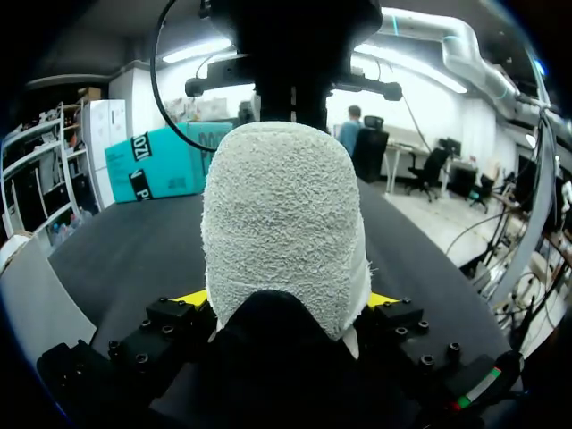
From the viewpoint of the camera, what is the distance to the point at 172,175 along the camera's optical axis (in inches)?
13.66

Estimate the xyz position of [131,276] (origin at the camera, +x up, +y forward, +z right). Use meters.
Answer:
(-0.063, 0.148, -0.169)

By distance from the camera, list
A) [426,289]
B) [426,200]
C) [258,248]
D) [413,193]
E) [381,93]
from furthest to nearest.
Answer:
1. [413,193]
2. [426,200]
3. [426,289]
4. [381,93]
5. [258,248]

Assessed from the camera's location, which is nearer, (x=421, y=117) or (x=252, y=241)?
(x=252, y=241)

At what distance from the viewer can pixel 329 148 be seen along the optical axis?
61 millimetres

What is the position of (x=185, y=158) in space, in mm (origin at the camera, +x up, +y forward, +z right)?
(124, 333, -206)

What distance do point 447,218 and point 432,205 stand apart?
0.44m

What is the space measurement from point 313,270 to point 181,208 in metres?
0.32

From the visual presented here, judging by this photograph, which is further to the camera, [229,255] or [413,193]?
[413,193]

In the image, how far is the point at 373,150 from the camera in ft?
6.22

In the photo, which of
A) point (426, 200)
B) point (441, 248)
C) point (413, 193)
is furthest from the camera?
point (413, 193)

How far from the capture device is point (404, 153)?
273.3 centimetres

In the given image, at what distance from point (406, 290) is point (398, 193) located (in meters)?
3.10

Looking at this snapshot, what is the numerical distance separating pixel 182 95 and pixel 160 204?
3424mm

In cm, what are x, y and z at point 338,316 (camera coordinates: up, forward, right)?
(-3.7, 6.3, 2.0)

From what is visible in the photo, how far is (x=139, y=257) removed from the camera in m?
0.18

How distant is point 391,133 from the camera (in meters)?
2.79

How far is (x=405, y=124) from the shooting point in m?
2.69

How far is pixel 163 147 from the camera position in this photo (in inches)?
12.41

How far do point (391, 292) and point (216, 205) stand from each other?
0.16 meters

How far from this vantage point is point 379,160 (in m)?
2.00

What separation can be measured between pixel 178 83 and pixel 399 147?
4.03 meters

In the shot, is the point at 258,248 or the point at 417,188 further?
the point at 417,188
